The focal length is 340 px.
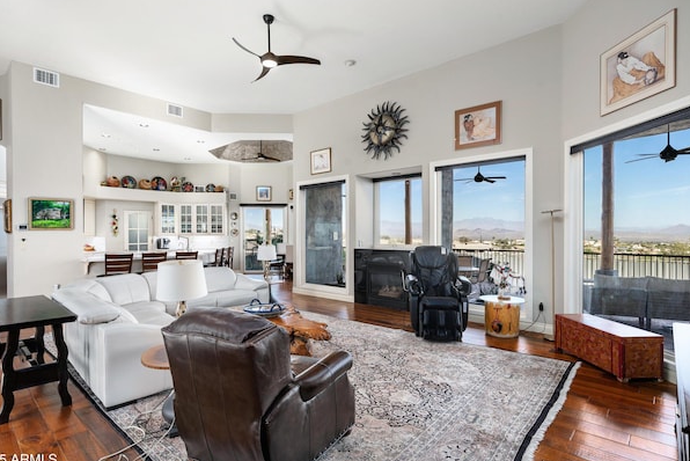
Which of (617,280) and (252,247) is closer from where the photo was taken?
(617,280)

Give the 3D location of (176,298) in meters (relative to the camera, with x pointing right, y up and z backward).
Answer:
(-1.13, -0.45, -2.30)

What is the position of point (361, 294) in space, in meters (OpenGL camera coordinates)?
(0.30, -1.16, -6.16)

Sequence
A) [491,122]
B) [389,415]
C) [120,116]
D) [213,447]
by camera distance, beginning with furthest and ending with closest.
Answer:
[120,116] → [491,122] → [389,415] → [213,447]

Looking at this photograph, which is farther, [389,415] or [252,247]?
[252,247]

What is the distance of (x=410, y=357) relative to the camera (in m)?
3.49

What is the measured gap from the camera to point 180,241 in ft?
33.6

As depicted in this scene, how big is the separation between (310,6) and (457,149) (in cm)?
273

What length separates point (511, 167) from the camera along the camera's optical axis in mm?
5502

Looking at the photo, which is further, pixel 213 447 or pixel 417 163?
pixel 417 163

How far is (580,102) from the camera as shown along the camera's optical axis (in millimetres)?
3933

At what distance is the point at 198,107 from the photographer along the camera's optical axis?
7.01 metres

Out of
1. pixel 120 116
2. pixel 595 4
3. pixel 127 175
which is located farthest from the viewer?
pixel 127 175

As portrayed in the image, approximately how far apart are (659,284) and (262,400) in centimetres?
397

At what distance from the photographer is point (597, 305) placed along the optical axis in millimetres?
3874

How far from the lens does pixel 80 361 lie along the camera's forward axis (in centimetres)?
303

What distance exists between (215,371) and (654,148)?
444cm

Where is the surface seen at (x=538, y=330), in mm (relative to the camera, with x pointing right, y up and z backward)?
(2484, -1285, -4392)

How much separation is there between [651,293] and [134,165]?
11599 millimetres

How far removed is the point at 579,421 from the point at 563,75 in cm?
390

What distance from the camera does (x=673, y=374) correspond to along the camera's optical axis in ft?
9.43

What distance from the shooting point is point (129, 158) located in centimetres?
991

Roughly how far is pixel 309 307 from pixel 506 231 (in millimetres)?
3532
